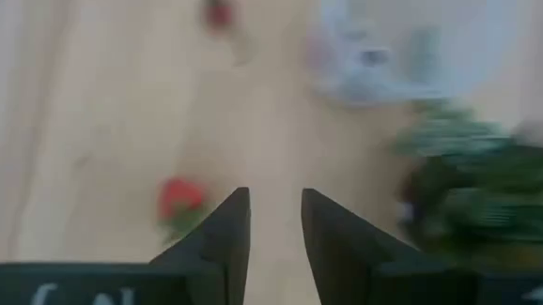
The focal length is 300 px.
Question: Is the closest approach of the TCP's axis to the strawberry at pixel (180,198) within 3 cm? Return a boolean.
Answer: false

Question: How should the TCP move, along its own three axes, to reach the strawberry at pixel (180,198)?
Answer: left 5.7 cm, down 4.6 cm and forward 9.8 cm

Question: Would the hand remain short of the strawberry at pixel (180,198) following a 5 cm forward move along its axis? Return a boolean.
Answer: true

